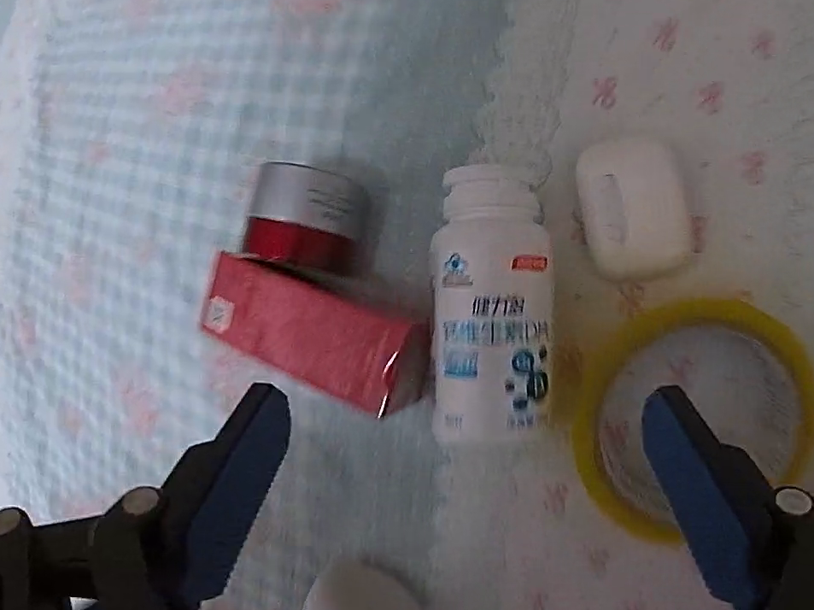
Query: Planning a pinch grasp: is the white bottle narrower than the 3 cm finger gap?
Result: No
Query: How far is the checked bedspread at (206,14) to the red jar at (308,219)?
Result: Approximately 18.6 cm
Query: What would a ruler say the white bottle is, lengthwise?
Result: Approximately 10.4 cm
